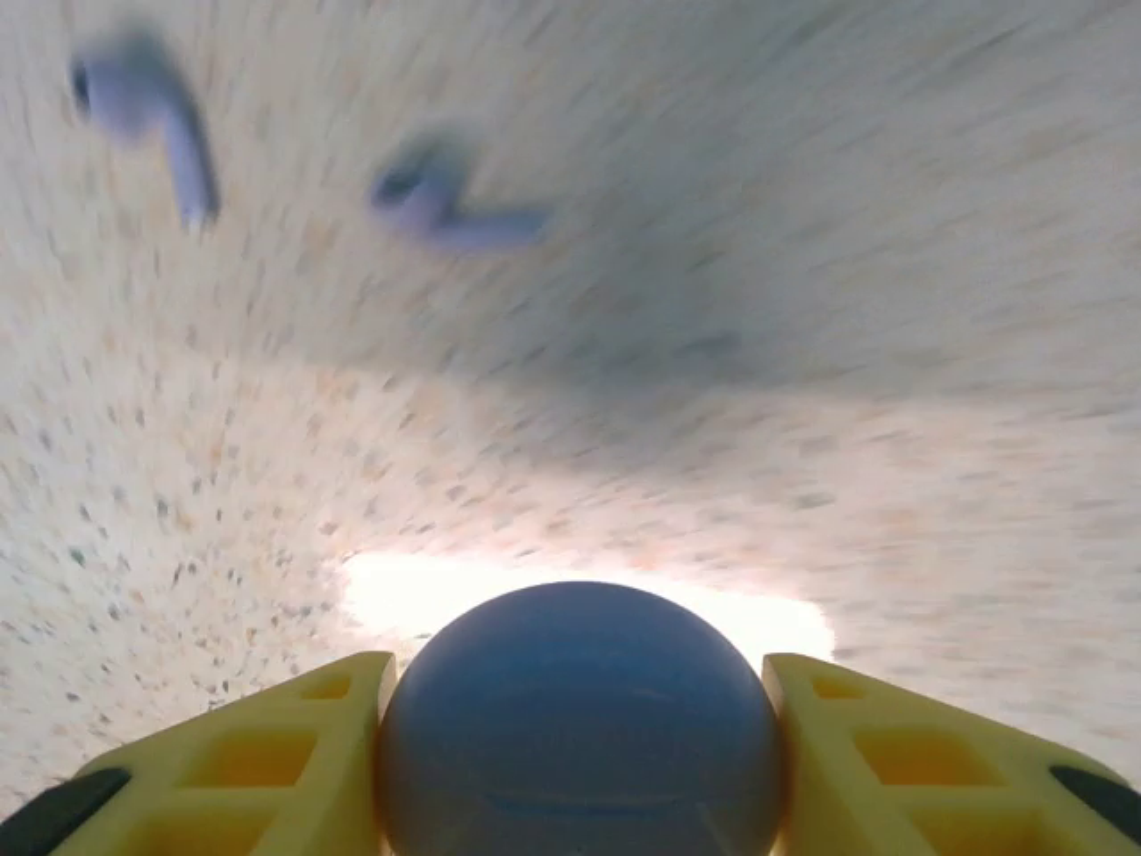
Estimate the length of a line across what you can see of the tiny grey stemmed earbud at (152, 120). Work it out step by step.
True size ≈ 3.3 cm
Edge pixels: (91, 54), (214, 186)
Size in pixels = √((214 − 91)² + (186 − 54)²) = 180 px
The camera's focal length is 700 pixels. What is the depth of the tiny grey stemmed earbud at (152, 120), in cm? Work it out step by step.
Depth = focal length × true size / size in pixels = 700 × 3.3 / 180 = 12.8 cm
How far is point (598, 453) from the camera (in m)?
0.15
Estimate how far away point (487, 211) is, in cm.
13.6
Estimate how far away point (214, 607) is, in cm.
16.5
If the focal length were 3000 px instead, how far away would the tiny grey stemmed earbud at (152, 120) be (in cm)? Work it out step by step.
Depth = focal length × true size / size in pixels = 3000 × 3.3 / 180 = 55.0 cm
